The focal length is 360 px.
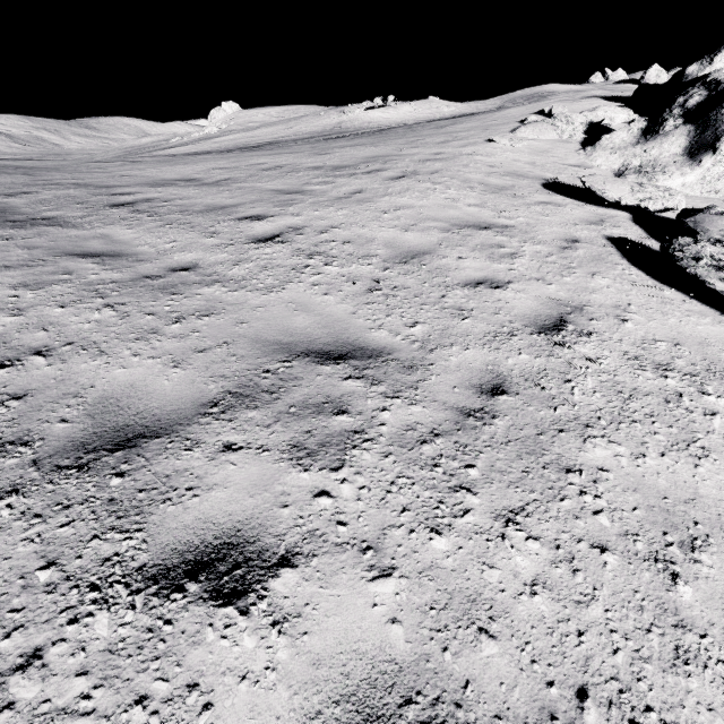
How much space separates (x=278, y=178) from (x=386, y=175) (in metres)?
2.74

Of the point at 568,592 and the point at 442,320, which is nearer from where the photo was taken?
the point at 568,592

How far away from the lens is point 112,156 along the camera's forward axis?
58.3m

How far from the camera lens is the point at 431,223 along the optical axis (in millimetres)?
6012

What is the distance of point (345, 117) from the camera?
40469 mm

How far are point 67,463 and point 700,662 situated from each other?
338cm

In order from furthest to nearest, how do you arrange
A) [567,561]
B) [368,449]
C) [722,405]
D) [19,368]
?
[722,405] > [19,368] > [368,449] > [567,561]

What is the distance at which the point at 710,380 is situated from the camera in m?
3.32

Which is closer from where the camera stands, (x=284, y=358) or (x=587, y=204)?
(x=284, y=358)

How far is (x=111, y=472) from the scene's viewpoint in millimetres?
2133

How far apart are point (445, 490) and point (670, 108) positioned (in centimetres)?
1289

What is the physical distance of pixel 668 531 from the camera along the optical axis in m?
2.09

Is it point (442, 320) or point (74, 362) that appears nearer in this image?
point (74, 362)

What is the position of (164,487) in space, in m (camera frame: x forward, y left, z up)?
(2.07, 1.13, -0.72)

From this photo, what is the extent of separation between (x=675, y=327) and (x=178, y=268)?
19.6 ft

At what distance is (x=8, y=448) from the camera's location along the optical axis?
87.8 inches

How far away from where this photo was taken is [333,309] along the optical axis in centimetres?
400

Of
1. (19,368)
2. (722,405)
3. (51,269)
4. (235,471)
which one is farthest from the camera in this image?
(51,269)

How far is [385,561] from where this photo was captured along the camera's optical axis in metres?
1.81

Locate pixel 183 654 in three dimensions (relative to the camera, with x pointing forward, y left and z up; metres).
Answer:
(1.47, 0.72, -1.18)

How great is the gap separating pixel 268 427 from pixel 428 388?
1.29m

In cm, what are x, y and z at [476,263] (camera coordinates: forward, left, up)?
(503, -159, 137)

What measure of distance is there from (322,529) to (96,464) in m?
1.43
